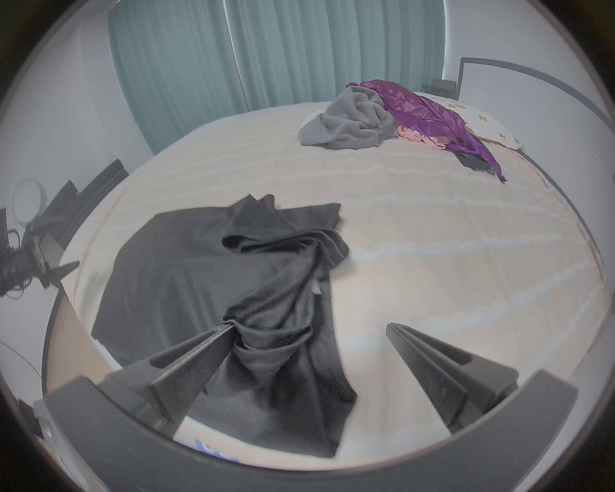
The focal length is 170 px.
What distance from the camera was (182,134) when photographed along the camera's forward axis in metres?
1.391

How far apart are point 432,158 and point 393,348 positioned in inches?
14.23

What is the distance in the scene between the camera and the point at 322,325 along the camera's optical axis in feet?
0.376

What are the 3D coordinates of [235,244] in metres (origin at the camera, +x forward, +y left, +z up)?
(0.147, 0.067, 0.002)

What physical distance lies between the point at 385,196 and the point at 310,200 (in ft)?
0.317

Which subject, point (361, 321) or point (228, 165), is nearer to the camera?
point (361, 321)

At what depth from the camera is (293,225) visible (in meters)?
0.165

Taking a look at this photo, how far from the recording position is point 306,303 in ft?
0.387

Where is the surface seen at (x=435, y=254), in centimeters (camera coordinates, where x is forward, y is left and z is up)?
(14.1, -12.8, -0.8)

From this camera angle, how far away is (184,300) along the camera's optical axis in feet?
0.394

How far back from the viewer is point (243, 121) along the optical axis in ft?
2.328

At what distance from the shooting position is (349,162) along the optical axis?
259mm

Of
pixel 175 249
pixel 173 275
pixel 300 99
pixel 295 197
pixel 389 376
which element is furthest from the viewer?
pixel 300 99

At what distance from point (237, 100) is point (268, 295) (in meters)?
1.805

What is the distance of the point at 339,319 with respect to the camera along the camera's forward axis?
11.9 centimetres

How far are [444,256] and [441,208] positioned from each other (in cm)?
8.1

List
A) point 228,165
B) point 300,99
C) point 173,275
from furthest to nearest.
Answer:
point 300,99
point 228,165
point 173,275

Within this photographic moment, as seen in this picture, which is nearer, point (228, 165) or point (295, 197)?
point (295, 197)

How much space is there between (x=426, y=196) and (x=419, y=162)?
113mm

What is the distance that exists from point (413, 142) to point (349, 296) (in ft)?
1.352

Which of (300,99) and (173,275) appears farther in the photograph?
(300,99)

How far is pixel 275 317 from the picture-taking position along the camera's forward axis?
103 millimetres

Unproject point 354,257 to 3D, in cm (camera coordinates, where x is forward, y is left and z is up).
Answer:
(15.1, -4.4, -1.0)
